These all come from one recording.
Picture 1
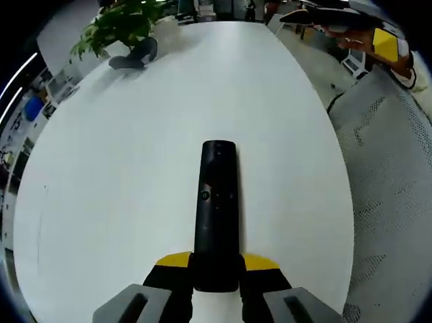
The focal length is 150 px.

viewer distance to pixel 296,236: 13cm
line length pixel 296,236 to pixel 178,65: 42cm
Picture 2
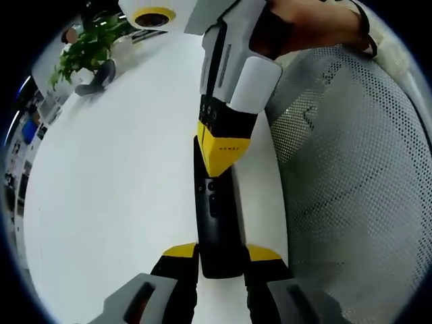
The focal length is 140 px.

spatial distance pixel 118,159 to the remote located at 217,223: 17cm
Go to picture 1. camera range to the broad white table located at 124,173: 18cm
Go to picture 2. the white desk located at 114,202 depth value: 14cm
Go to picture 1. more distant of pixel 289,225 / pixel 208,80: Pixel 208,80
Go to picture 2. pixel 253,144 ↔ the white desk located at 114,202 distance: 19cm
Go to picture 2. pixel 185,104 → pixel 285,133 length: 15cm
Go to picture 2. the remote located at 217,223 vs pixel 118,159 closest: The remote located at 217,223
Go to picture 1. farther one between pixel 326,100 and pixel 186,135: Pixel 326,100
